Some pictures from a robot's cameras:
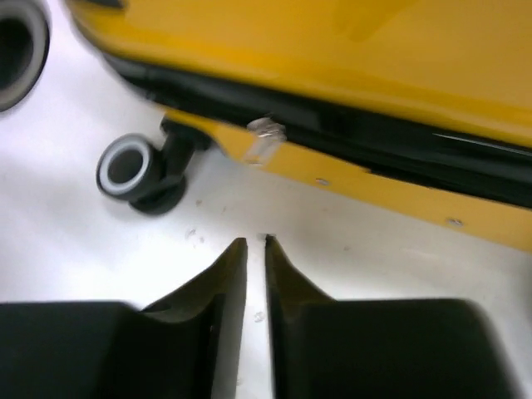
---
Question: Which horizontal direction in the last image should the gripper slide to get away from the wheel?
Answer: Right

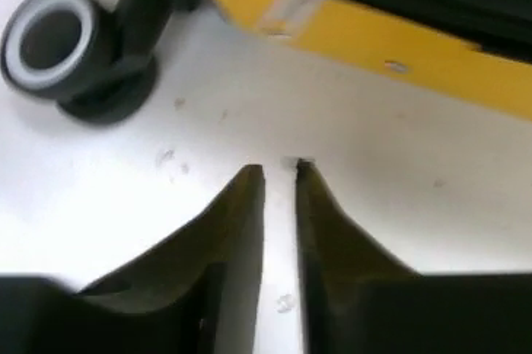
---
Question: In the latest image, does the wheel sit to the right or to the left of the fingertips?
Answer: Left

